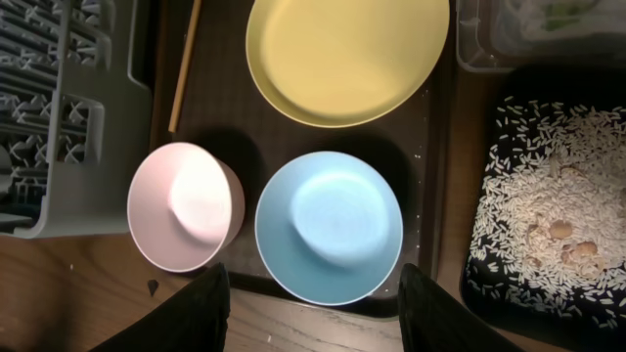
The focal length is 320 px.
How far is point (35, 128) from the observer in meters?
0.406

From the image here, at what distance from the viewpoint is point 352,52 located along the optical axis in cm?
29.9

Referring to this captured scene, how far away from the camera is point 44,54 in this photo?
16.36 inches

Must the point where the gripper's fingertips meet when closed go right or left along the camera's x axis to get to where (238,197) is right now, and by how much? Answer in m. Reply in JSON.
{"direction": "left", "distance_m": 0.067}

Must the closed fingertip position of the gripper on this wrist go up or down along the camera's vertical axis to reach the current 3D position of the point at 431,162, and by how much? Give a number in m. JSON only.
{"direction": "up", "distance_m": 0.045}

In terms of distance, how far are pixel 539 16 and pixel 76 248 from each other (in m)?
0.529

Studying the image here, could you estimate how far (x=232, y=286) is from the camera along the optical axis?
0.322 m

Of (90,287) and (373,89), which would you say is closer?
(373,89)

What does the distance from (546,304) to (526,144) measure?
12.4 centimetres

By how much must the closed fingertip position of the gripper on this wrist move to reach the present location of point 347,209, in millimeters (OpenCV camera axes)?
(34, -3, 194)

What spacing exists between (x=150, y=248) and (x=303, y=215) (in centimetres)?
15.4

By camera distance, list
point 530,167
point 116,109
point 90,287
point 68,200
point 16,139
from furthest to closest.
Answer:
point 16,139
point 90,287
point 116,109
point 68,200
point 530,167

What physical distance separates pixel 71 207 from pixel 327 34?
293 mm

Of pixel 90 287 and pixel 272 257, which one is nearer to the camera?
pixel 272 257

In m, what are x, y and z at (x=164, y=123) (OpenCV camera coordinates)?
(-0.166, -0.058, 0.361)

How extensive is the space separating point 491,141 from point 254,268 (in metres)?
0.244

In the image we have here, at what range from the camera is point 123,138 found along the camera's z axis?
1.118 feet

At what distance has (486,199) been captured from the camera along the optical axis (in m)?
0.258

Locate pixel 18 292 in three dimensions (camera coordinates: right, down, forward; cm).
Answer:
(-39.2, 15.9, 42.3)

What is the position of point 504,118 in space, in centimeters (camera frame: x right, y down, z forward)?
(15.8, -4.5, 25.7)

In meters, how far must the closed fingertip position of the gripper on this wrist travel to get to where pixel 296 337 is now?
0.239

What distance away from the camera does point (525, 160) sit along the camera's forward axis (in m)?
0.250

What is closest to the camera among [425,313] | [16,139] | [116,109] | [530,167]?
[425,313]

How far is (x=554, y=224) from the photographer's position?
0.237m

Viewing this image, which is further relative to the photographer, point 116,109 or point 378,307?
point 116,109

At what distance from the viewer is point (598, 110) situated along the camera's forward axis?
23.7 cm

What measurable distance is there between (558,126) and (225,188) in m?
0.295
